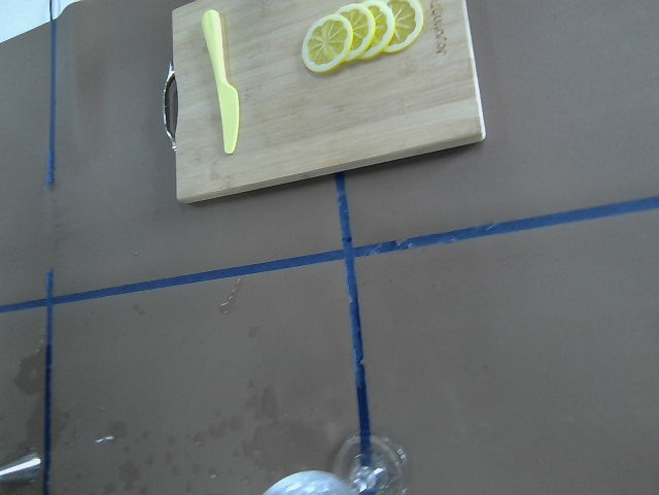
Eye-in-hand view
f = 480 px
- Tell me the distance from the camera to the point at (365, 450). Use centimeters. Leave out the unit.
= 43.6
- whats closer to the camera the point at (98, 57) or the point at (450, 95)
= point at (450, 95)
- In terms of distance to the camera, which is greater: the point at (378, 457) or the point at (36, 466)?
= point at (36, 466)
- depth of the point at (444, 161)
Use centimeters. Leave out the unit.
= 44.7
- how far between the point at (450, 95) and the point at (378, 457)
Use centimeters. Leave out the unit.
= 33.5
